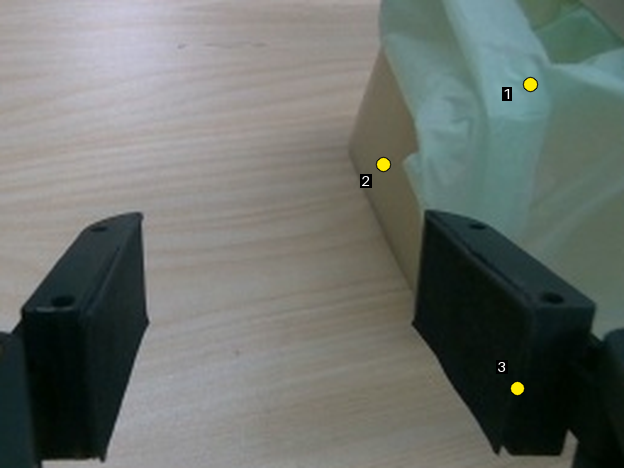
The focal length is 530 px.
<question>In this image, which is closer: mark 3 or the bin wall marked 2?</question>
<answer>Mark 3</answer>
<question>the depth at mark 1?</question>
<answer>About 4.9 inches</answer>
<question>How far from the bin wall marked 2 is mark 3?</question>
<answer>About 6.9 inches</answer>
